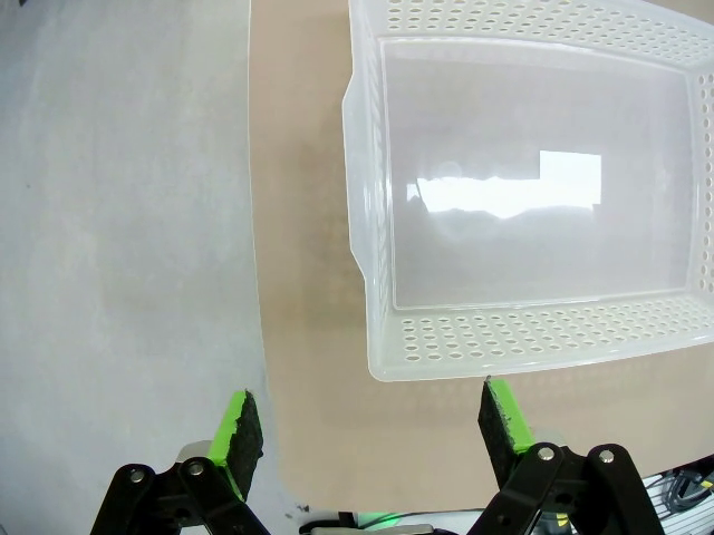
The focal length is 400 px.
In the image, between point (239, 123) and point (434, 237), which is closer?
point (434, 237)

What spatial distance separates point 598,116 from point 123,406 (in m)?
1.661

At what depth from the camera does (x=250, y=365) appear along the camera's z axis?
1233 mm

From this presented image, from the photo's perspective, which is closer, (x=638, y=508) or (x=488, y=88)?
(x=638, y=508)

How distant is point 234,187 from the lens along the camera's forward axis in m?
1.105

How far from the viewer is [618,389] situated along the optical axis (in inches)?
11.12

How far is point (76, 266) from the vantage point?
1.212 meters

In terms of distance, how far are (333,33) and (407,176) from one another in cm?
11.0

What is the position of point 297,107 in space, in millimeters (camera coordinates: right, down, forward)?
(-39, -109, 250)

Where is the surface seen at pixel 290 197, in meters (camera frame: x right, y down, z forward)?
(-0.044, -0.050, 0.264)

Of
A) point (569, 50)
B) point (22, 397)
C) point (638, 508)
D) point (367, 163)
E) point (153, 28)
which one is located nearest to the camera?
point (638, 508)

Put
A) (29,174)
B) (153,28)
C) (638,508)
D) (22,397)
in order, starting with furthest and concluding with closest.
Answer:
1. (22,397)
2. (29,174)
3. (153,28)
4. (638,508)

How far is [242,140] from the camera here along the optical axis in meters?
1.067

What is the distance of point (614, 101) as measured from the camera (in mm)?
231

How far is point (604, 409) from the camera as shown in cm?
28.7

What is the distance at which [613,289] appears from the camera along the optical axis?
0.264 metres

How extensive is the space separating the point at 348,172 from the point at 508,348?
132mm

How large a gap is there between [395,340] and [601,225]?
0.562 ft

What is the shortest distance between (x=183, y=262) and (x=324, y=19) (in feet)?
3.537

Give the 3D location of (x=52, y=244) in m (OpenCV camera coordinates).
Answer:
(-1.129, -0.106, 1.202)

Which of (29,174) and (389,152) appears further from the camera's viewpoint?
(29,174)

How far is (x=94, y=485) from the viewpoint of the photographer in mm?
1485

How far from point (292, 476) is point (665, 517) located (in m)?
0.726
